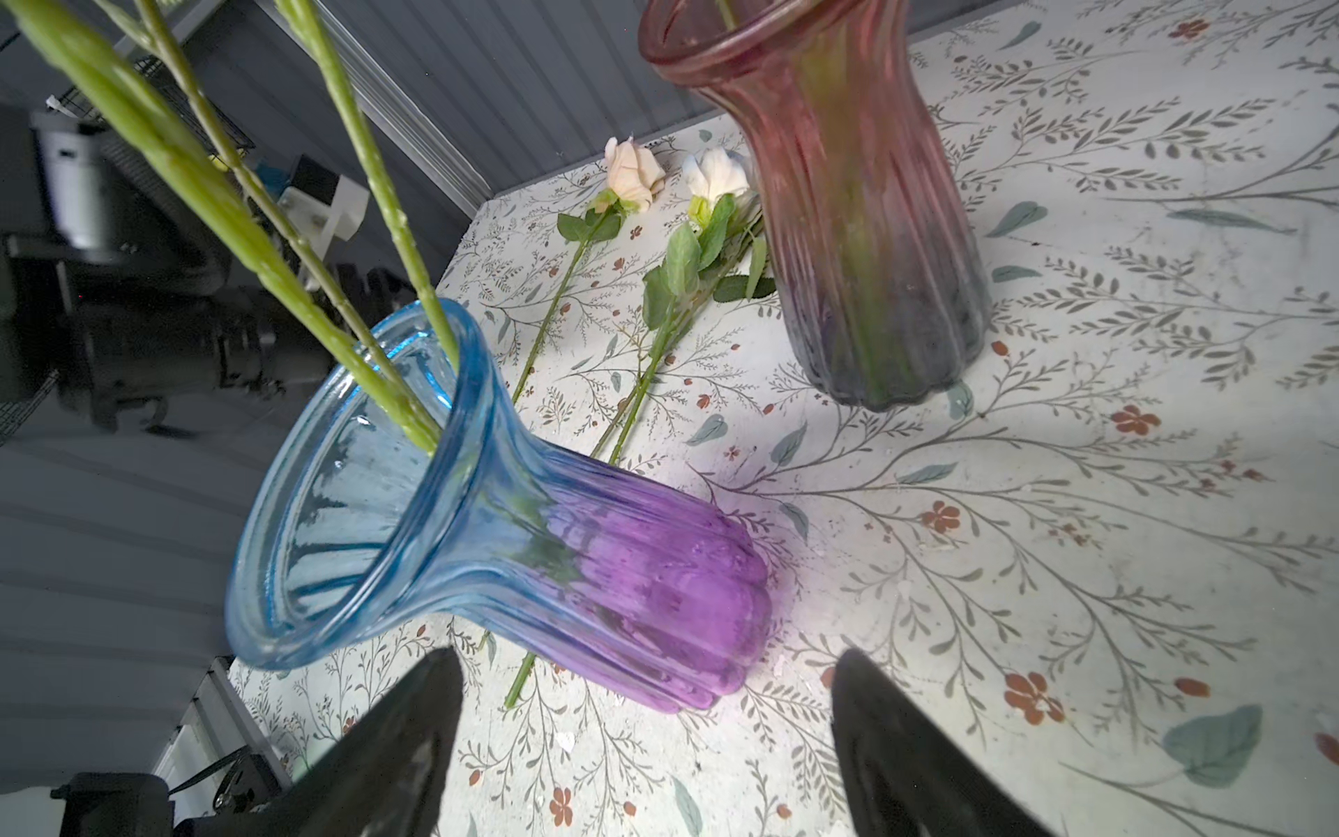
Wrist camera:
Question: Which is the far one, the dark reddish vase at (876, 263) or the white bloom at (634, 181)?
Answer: The white bloom lies farther out.

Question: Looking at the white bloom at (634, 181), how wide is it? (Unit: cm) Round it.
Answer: roughly 7 cm

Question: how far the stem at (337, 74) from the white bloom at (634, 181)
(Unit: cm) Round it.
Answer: Estimated: 42 cm.

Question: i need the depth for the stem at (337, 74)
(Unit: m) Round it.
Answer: The camera is 0.10 m from the stem at (337, 74).

